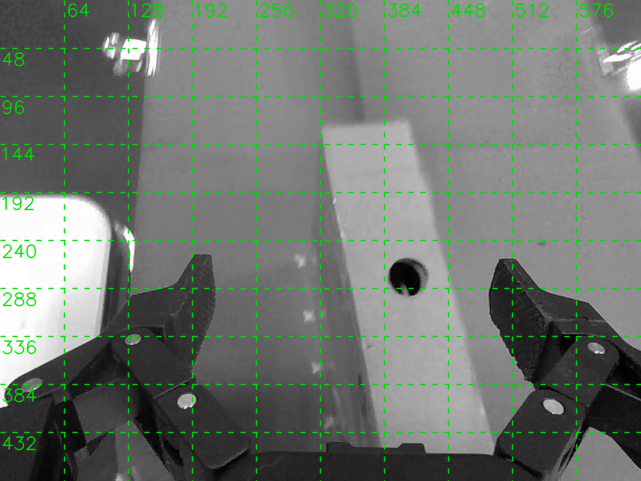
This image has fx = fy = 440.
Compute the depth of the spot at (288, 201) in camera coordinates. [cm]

50.6 centimeters.

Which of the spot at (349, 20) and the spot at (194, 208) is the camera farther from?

The spot at (349, 20).

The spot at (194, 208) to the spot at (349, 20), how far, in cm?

33.3 centimeters.

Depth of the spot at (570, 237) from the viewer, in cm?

47.6 centimeters.

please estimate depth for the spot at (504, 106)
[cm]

54.4 centimeters.

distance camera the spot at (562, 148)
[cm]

51.4 centimeters.

